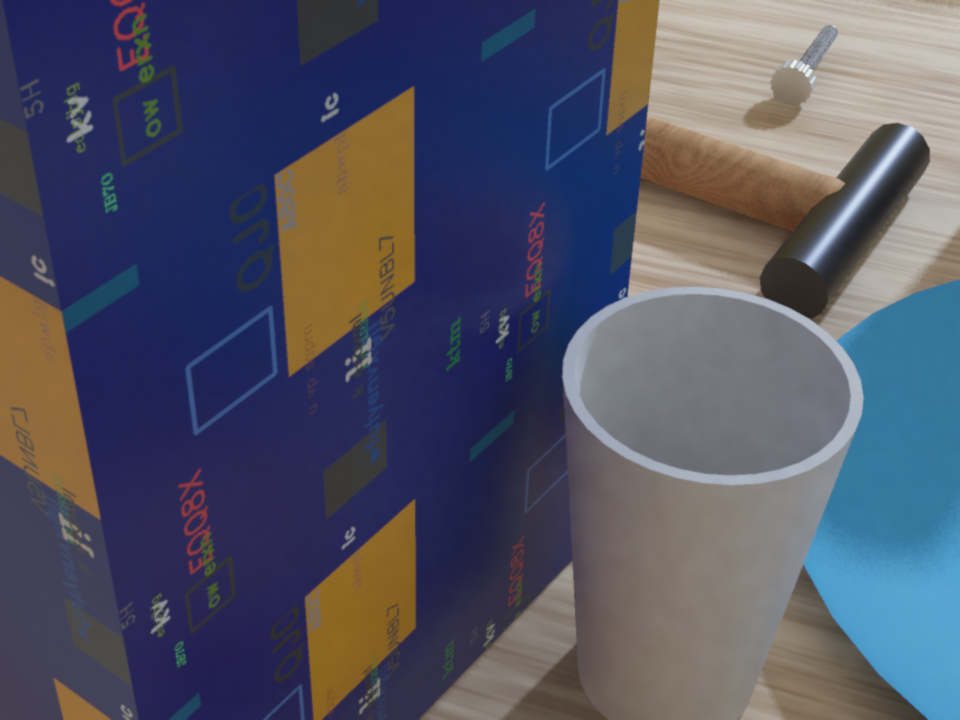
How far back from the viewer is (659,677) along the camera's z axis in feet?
1.379

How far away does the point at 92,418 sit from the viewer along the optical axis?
0.895 feet

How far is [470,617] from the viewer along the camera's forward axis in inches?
17.52

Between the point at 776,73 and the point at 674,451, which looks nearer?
the point at 674,451

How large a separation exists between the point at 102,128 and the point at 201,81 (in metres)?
0.022

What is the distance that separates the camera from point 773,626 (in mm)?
419

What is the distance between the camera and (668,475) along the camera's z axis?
36.3 centimetres

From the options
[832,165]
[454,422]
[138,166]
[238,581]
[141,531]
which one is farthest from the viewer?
[832,165]

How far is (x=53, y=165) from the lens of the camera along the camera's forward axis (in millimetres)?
240

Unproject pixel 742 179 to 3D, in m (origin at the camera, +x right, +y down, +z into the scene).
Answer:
(0.103, -0.071, 0.621)

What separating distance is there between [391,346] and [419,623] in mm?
103

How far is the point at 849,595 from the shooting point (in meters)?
0.466

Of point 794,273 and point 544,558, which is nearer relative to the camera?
point 544,558

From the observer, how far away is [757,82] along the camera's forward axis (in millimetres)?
717

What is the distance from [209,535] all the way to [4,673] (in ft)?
0.254

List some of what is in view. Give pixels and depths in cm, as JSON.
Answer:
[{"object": "bolt", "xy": [800, 75], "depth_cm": 69.1}]

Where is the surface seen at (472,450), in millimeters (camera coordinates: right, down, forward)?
(-2, 23, 401)

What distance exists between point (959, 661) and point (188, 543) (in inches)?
9.61
